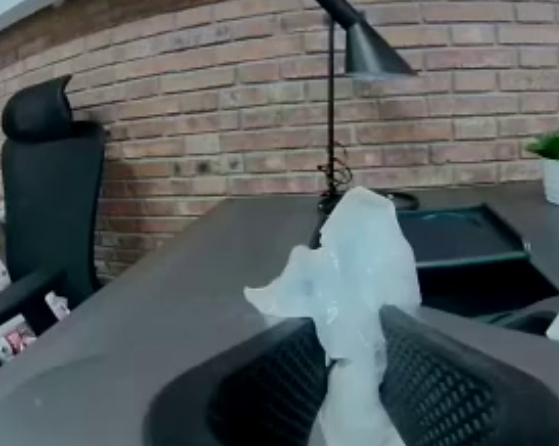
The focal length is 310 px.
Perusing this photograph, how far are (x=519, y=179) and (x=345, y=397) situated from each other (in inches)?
32.29

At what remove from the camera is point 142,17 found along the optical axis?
79.0cm

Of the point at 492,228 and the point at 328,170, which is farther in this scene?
the point at 328,170

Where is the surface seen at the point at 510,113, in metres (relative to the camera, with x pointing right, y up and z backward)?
(0.575, 0.259, -0.597)

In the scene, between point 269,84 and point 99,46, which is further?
point 99,46

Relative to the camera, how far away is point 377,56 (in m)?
0.51

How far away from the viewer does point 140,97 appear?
884 millimetres

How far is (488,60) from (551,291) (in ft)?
2.05

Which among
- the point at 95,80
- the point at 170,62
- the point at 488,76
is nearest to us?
the point at 488,76

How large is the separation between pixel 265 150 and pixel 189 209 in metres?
0.31

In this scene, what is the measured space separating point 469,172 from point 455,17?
40.8 cm

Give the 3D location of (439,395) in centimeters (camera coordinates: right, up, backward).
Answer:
(4.1, -5.1, -7.7)

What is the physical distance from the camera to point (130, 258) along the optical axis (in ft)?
3.70

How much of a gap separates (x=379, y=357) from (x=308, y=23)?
77.8 cm

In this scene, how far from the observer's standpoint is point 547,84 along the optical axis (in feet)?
1.76

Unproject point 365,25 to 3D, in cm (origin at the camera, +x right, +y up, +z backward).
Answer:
(15.5, 38.4, -50.4)

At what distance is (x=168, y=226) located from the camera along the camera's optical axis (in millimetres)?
1015

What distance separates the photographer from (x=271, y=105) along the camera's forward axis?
2.541 ft

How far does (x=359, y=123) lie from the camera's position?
28.55 inches

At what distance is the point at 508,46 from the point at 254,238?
2.481 feet

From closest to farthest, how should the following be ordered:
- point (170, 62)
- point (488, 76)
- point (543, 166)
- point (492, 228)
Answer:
point (492, 228) < point (543, 166) < point (488, 76) < point (170, 62)

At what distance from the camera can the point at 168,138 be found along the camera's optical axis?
2.957 ft

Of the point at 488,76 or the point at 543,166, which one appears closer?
the point at 543,166
